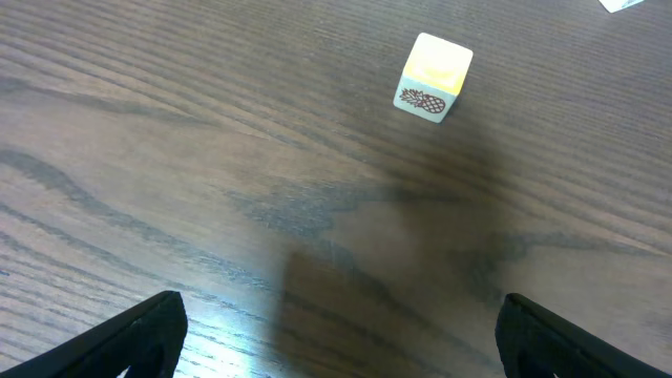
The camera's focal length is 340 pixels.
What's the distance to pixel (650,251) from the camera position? 17.7 centimetres.
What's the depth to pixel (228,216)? 17.6 centimetres.
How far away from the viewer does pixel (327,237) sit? 17.5 centimetres.
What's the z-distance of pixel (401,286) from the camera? 16.9 centimetres.
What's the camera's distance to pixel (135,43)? 20.6 centimetres.
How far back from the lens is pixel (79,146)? 18.5 centimetres.
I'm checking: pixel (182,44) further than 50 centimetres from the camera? Nope.
